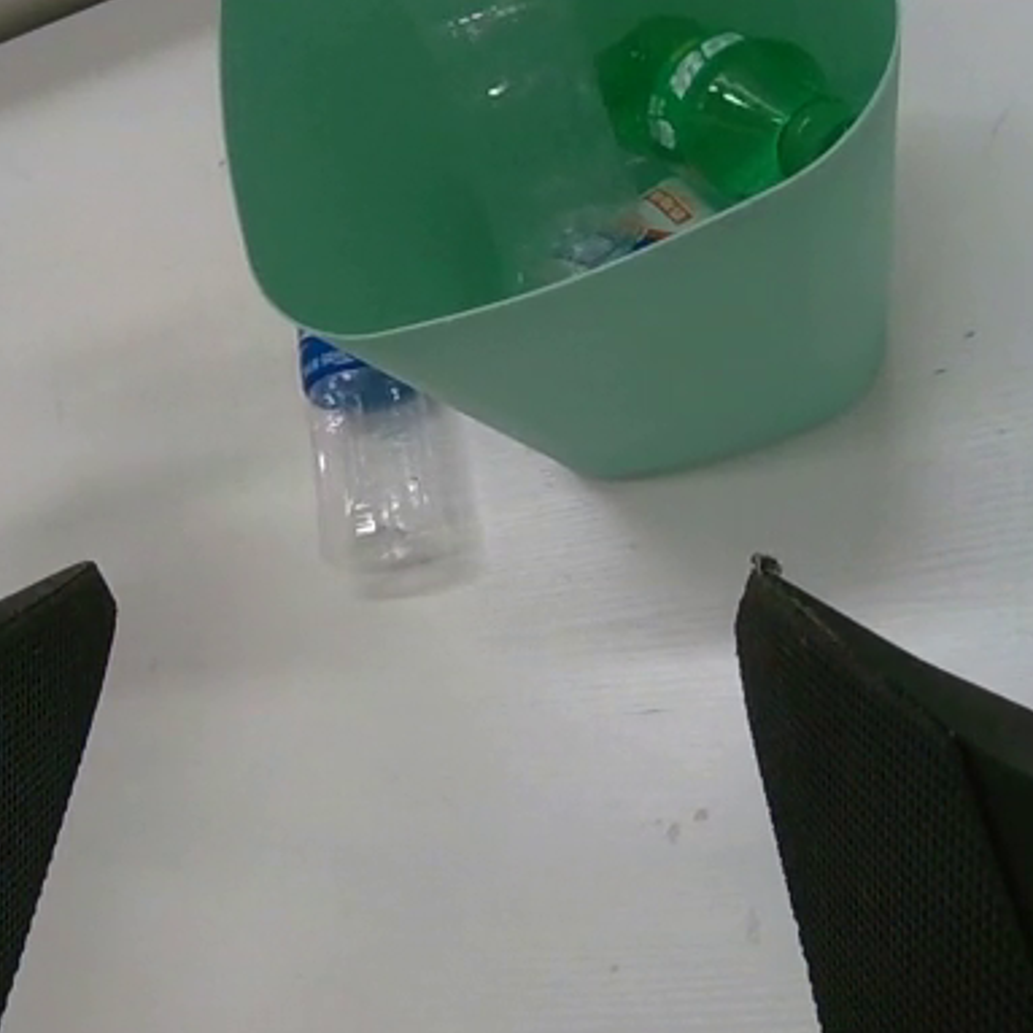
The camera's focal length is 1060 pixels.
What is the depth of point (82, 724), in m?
0.141
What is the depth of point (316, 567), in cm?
60.1
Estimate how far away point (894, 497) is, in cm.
48.9
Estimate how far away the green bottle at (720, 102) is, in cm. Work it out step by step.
Real size ≈ 5.4 cm
Edge pixels: (689, 165), (753, 38)
Size in pixels = √((753 - 689)² + (165 - 38)²) = 142 px
Depth = focal length · real size / size in pixels = 1060 · 5.4 / 142 = 40.3 cm
